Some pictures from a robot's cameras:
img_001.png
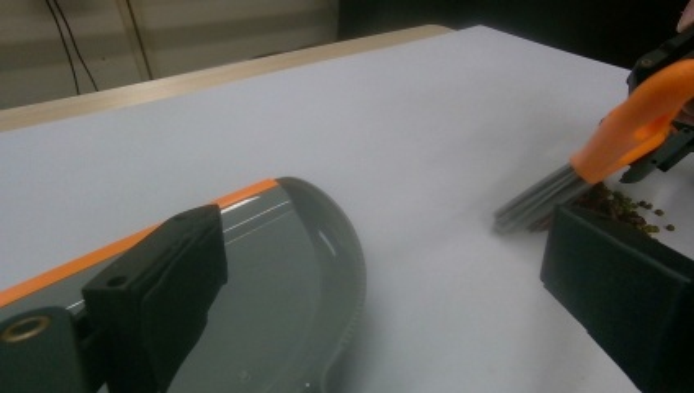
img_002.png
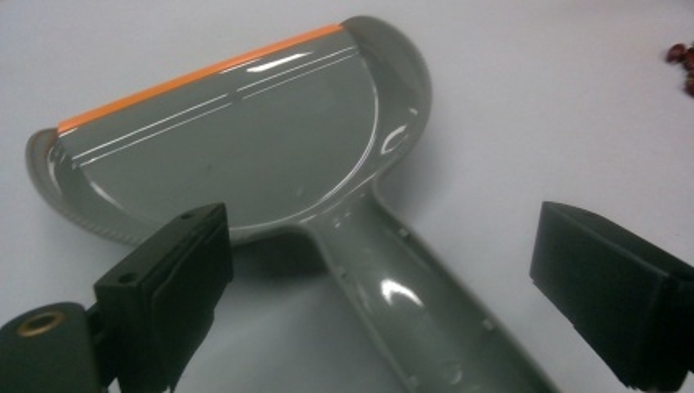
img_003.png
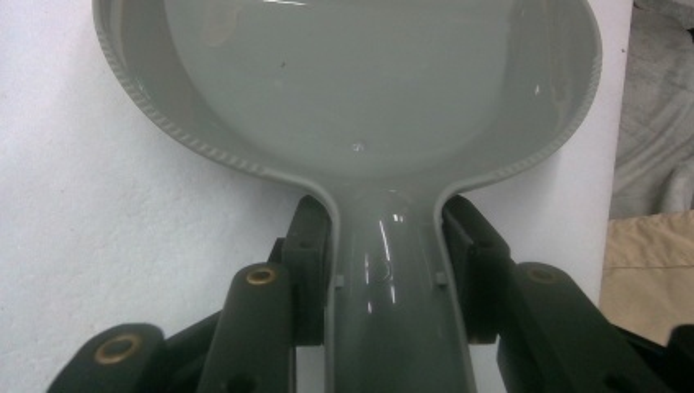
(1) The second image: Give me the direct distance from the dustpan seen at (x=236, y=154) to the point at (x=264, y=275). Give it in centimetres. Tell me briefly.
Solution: It's about 6.8 centimetres.
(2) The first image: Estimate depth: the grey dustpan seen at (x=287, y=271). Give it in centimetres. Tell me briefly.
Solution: 20.3 centimetres or so.
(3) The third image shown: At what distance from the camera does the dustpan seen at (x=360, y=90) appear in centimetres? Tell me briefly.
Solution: Its depth is about 14.3 centimetres.
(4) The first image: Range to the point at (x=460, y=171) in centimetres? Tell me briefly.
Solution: It's about 29.2 centimetres away.
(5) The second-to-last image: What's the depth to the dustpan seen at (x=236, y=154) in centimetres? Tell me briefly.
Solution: Its depth is about 17.7 centimetres.
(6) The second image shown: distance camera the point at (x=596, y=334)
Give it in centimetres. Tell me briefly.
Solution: Maybe 7.2 centimetres.
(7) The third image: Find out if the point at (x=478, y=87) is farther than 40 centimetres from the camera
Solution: nope
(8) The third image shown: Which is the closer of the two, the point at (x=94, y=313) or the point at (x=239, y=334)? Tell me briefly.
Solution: The closer one is the point at (x=239, y=334).
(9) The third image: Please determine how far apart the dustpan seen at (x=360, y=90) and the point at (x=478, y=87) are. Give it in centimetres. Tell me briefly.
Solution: Somewhere around 5.4 centimetres.
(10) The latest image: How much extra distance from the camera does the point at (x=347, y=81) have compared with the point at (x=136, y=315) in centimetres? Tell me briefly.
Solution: Roughly 4.0 centimetres.
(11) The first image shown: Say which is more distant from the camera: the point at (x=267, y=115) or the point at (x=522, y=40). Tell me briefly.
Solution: Farther: the point at (x=522, y=40)
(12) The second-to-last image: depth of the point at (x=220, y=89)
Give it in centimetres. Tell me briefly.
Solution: About 20.2 centimetres from the camera.
